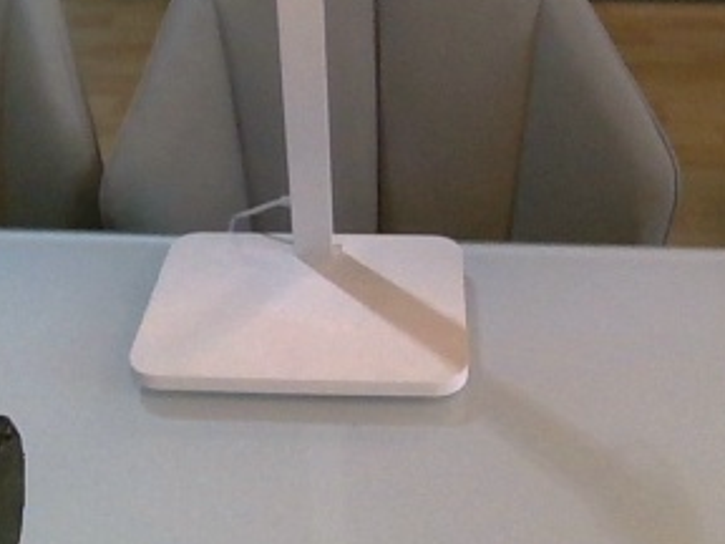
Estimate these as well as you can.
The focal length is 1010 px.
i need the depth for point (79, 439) Around 24.3 in.
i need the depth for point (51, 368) Around 26.5 in.
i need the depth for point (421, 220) Around 39.2 in.
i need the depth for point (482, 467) Around 23.7 in.
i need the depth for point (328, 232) Around 28.3 in.
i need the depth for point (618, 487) Around 23.1 in.
